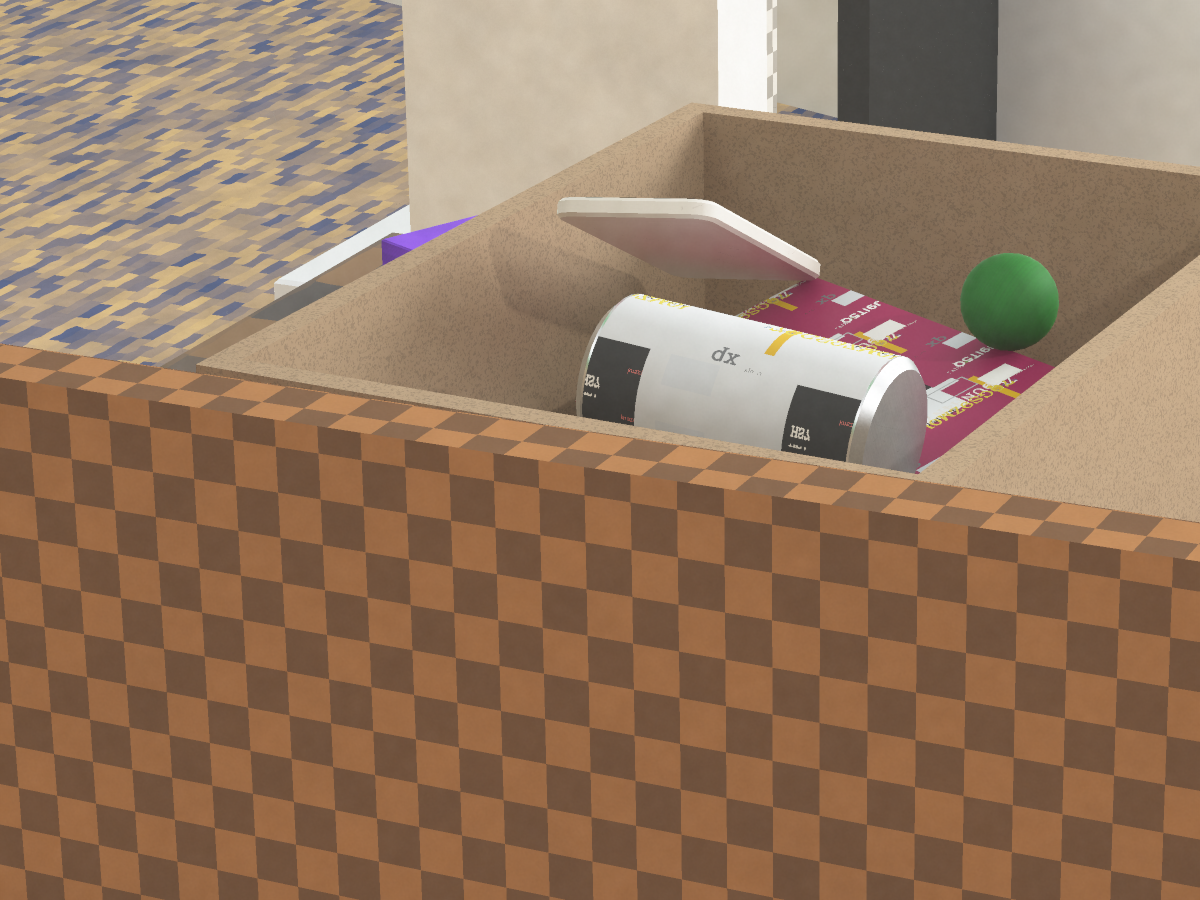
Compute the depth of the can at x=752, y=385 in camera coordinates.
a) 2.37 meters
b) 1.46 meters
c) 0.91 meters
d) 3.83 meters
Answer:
b
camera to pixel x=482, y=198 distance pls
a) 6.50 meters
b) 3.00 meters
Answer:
b
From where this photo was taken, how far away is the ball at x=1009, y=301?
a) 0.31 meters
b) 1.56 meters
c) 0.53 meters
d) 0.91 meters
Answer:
b
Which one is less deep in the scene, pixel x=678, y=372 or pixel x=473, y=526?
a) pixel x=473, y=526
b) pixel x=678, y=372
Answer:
a
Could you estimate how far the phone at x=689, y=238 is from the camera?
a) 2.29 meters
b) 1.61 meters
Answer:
b
